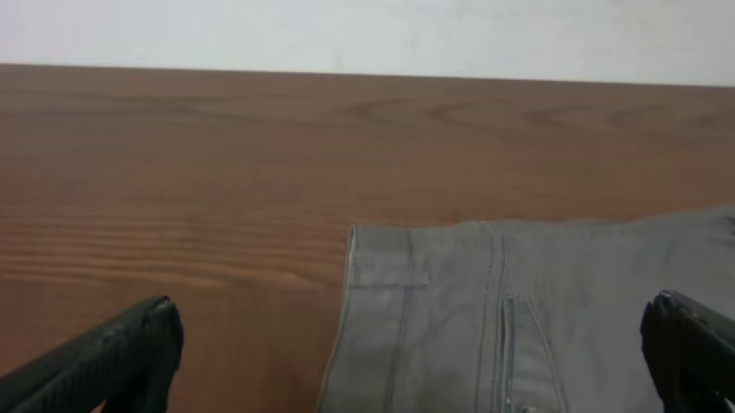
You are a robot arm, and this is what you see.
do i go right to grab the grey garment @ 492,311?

Yep.

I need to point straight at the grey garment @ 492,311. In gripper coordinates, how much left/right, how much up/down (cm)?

To line the gripper up with the grey garment @ 492,311 in its own frame, it should move 4.9 cm to the right and 15.4 cm down.

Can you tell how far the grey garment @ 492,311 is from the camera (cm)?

The estimated depth of the grey garment @ 492,311 from the camera is 30.4 cm.

